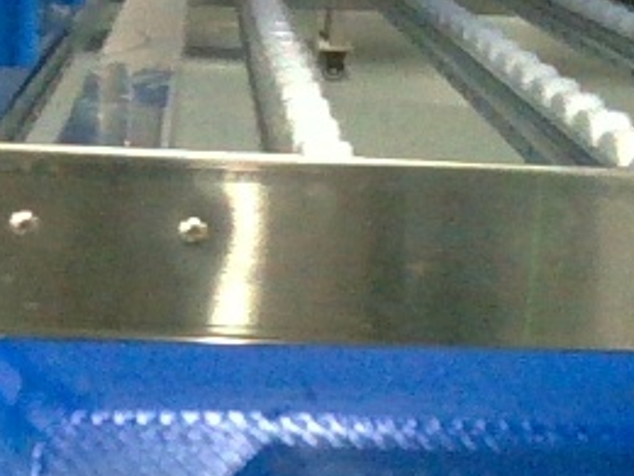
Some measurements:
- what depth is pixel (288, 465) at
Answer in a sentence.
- The camera is separated from pixel (288, 465) by 0.071 meters.
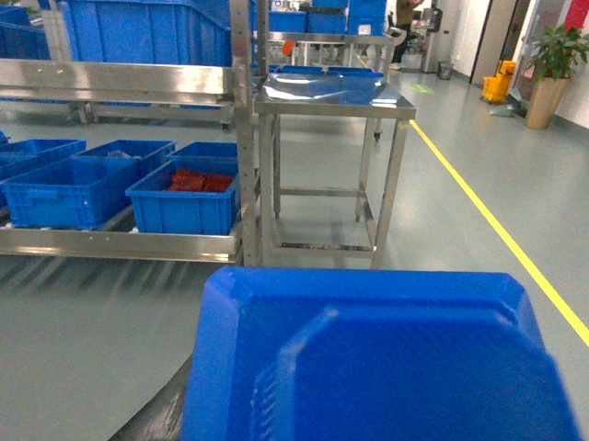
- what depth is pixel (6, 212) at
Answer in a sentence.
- The camera is separated from pixel (6, 212) by 1.408 meters.
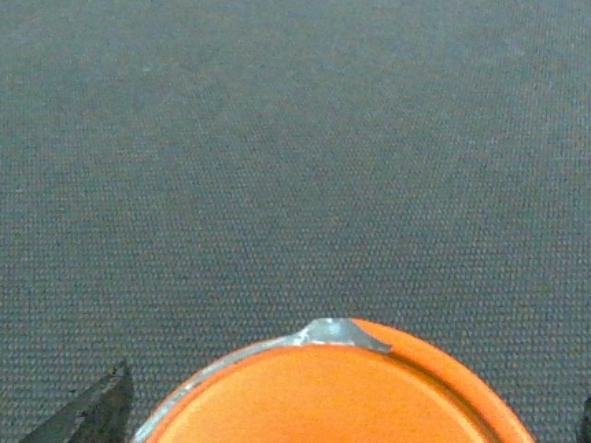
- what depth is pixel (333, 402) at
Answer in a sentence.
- The camera is separated from pixel (333, 402) by 0.068 meters.
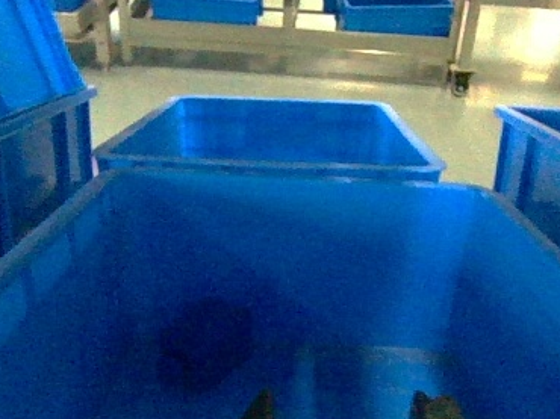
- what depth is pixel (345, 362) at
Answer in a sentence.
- The camera is separated from pixel (345, 362) by 0.511 meters.
